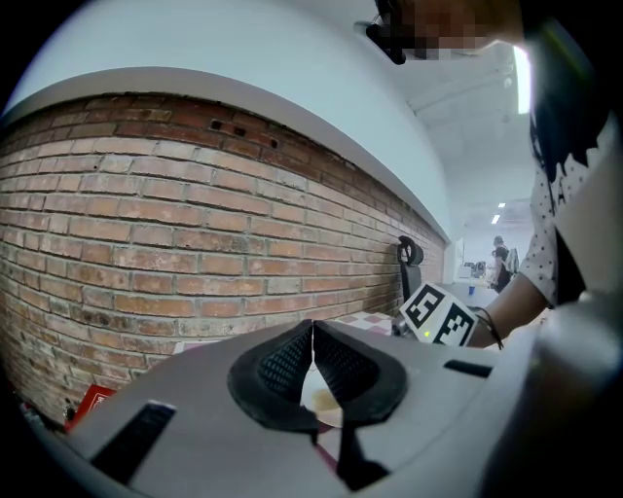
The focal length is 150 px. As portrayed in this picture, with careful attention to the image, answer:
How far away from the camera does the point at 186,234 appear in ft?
1.013

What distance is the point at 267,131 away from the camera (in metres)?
0.419

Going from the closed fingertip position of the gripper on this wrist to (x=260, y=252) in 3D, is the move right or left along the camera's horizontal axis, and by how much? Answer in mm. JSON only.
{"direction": "left", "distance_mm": 155}

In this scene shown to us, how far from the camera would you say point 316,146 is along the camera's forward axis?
53.4cm

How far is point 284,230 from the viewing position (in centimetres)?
46.3

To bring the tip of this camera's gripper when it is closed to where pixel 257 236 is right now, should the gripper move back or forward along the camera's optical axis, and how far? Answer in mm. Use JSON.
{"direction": "forward", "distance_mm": 309}

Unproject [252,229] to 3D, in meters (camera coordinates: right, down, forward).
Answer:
(-0.167, -0.058, 0.407)

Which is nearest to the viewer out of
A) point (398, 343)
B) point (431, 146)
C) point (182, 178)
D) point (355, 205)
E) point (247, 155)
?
point (398, 343)

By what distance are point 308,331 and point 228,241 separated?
14.25 inches

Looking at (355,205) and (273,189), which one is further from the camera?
(355,205)

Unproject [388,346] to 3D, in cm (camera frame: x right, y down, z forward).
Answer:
(4.2, 5.2, 6.4)

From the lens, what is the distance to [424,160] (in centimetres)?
107.3

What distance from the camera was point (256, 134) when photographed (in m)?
0.400

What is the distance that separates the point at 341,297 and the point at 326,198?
412 mm

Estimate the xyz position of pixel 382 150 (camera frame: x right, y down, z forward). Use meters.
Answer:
(0.330, -0.457, 0.563)

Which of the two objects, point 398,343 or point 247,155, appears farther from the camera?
point 247,155

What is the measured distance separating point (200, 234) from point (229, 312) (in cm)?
22.7

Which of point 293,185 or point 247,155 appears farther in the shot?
point 293,185

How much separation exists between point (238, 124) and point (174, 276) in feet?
1.616

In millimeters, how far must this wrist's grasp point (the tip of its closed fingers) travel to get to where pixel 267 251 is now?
354

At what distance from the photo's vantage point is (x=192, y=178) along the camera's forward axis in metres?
0.309

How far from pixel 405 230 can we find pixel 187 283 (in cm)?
126.0

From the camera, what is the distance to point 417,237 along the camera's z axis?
1.154m

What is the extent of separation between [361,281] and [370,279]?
7.4 centimetres

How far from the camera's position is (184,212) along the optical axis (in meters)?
0.304

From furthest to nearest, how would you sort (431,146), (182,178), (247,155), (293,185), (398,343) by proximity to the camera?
(431,146) > (293,185) > (247,155) > (182,178) > (398,343)

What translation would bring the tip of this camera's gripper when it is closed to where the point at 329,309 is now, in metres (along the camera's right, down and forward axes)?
(0.069, 0.193, 0.456)
